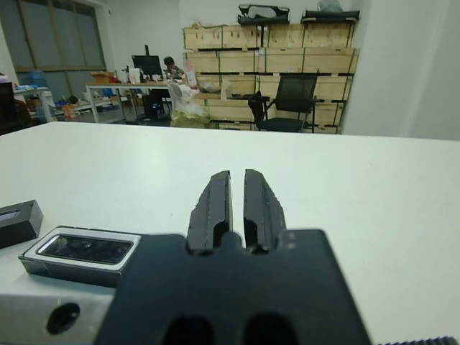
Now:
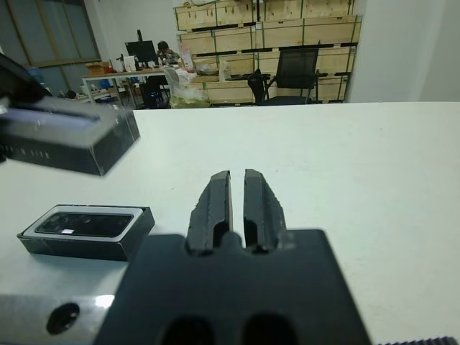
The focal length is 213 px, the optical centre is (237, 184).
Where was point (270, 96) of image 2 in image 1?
[269, 117]
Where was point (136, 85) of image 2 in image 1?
[139, 95]
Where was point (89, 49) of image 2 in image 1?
[95, 59]
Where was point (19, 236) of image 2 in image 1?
[20, 257]
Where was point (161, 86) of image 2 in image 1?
[163, 99]
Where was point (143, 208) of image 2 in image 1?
[142, 235]
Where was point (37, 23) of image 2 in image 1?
[47, 28]
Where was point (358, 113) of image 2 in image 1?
[350, 147]
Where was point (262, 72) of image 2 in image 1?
[262, 94]
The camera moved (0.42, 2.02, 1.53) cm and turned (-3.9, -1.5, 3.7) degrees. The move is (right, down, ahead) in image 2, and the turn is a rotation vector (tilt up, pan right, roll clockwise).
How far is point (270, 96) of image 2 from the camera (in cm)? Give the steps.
Match in image 1: (269, 117)
Lens distortion: small
With the camera's turn undone = (269, 117) rotated by (3.9, 1.5, -3.7) degrees = (271, 98)
Disparity in y = 98 - 96 = 2 px, too small to triangulate
Estimated depth ≈ 244.4 cm
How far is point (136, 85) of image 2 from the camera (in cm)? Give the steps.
Match in image 1: (139, 95)
Lens distortion: small
With the camera's turn undone = (139, 95) rotated by (3.9, 1.5, -3.7) degrees = (137, 85)
Disparity in x = 137 - 136 = 1 px, too small to triangulate
Estimated depth ≈ 382.5 cm
